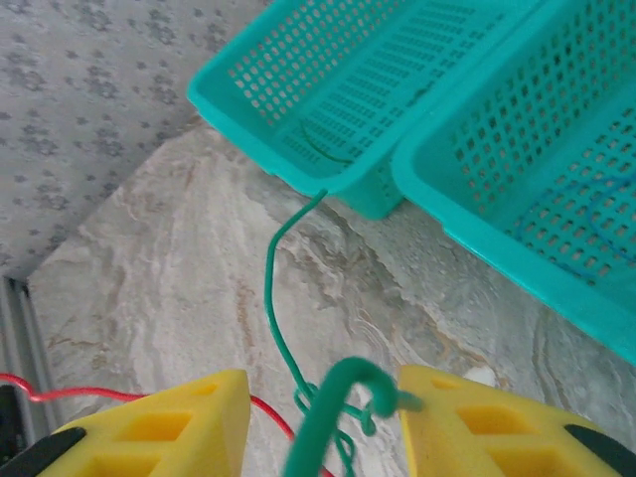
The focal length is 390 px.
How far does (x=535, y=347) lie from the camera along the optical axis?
0.25 metres

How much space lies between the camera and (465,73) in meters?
0.24

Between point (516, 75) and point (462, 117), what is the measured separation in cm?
4.9

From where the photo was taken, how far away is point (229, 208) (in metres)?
0.44

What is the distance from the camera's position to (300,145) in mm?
436

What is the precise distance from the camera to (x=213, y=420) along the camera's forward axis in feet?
0.22

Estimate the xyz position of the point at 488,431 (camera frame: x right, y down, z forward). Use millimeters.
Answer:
(32, 36, 72)

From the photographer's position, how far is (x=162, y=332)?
386 mm

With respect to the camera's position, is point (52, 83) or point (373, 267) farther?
point (52, 83)

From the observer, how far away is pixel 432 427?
6.8 centimetres

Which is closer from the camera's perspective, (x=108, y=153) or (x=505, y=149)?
(x=505, y=149)

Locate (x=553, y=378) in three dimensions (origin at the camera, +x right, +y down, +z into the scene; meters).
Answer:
(0.143, 0.085, 0.235)

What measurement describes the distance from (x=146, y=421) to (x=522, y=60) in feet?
0.91

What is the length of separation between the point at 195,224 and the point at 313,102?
0.20 m

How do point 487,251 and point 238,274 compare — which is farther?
point 238,274

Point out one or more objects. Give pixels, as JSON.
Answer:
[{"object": "red cable", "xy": [267, 409]}, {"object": "green cable", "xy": [270, 288]}]

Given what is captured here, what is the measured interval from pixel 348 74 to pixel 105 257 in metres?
0.38

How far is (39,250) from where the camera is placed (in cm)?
59.5
